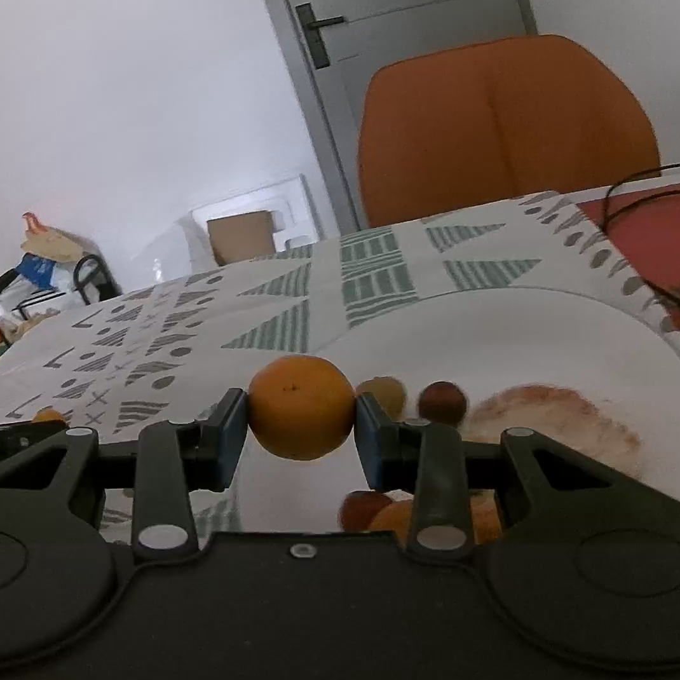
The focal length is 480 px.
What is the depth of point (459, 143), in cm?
66.3
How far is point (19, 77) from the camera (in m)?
1.56
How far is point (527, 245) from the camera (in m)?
0.36
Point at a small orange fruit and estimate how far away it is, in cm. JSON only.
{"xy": [298, 399], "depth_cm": 12.8}
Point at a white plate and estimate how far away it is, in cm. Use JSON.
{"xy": [489, 342], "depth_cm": 24.7}
